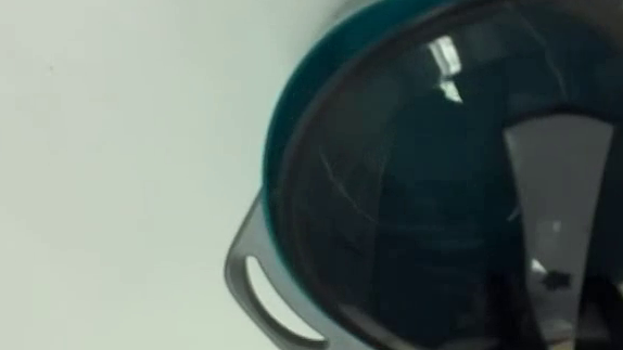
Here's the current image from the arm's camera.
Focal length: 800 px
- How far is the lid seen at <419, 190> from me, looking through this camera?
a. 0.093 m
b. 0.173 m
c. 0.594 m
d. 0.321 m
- b
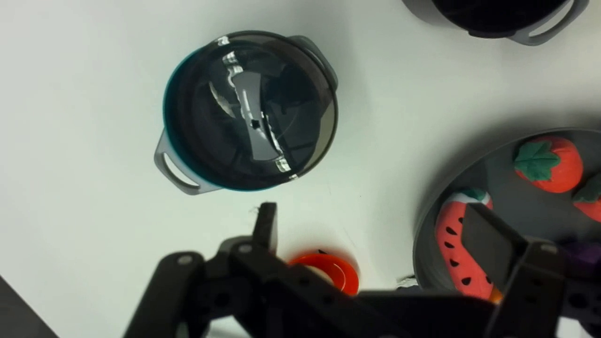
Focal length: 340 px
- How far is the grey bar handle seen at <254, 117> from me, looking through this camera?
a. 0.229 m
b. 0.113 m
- a
